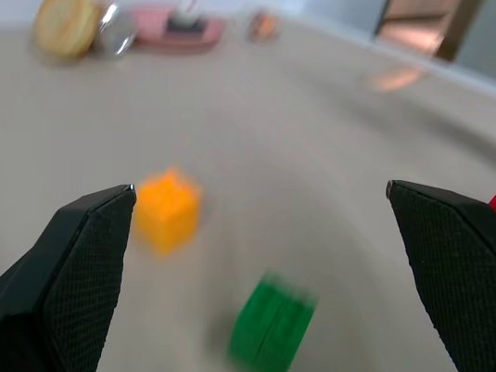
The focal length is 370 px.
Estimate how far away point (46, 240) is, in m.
0.068
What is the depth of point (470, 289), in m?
0.068
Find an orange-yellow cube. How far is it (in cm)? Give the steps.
Location: (168, 203)
Edge pixels: (139, 186), (194, 234)
Apparent size = sqrt((194 - 139)^2 + (234 - 186)^2) = 73 px
Actual size: about 4.9 cm
Distance from the camera = focal length * actual size / apparent size = 370 * 4.9 / 73 = 24.8 cm
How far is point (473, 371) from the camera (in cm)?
6.6
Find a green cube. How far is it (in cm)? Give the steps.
Location: (274, 317)
Edge pixels: (250, 369), (290, 288)
Apparent size = sqrt((290 - 250)^2 + (369 - 288)^2) = 90 px
Actual size: about 4.4 cm
Distance from the camera = focal length * actual size / apparent size = 370 * 4.4 / 90 = 18.1 cm
